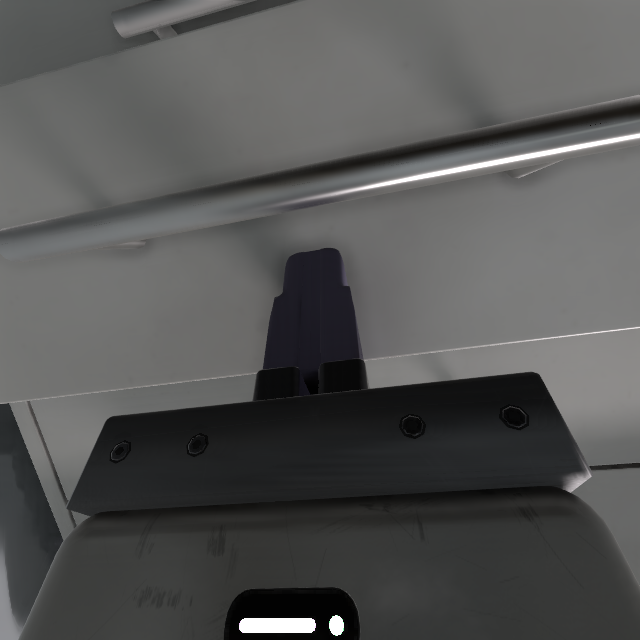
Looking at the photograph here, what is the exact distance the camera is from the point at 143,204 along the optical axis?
0.10m

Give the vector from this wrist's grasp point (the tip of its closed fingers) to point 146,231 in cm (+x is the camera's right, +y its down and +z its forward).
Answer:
(-5.5, -1.5, -2.9)

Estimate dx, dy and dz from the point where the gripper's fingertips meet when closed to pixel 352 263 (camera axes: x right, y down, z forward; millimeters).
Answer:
(13, -11, 7)

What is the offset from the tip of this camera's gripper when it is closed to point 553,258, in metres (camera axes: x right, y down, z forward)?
(0.092, -0.012, -0.002)

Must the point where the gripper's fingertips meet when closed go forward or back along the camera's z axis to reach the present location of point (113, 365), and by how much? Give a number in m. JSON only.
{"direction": "forward", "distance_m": 0.031}

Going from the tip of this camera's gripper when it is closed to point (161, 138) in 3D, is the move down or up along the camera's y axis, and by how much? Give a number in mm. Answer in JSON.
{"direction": "up", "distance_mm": 63}

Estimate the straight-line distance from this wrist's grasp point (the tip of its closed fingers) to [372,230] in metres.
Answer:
0.03

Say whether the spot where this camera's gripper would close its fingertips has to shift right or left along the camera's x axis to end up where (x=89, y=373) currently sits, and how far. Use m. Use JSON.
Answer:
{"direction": "left", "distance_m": 0.118}

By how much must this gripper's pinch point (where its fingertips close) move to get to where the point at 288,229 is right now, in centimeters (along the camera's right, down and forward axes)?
(-1.4, -2.5, 0.7)

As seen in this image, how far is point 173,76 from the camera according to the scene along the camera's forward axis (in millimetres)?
129

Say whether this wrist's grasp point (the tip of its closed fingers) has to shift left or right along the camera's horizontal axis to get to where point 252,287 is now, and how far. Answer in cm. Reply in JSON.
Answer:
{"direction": "left", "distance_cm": 3.1}

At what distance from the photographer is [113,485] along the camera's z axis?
65 mm

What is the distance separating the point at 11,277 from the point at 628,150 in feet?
0.88

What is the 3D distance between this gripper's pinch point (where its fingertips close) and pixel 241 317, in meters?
0.04

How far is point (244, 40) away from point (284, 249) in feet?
0.26

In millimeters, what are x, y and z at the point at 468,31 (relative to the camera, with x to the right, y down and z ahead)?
(53, -102, 115)

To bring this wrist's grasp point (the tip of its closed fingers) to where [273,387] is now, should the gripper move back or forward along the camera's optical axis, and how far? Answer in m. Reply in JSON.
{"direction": "back", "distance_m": 0.052}

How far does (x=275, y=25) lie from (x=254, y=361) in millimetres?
134

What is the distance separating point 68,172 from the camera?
0.14m

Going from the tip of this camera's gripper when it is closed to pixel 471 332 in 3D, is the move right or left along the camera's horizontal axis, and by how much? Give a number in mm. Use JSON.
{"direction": "right", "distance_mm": 64}
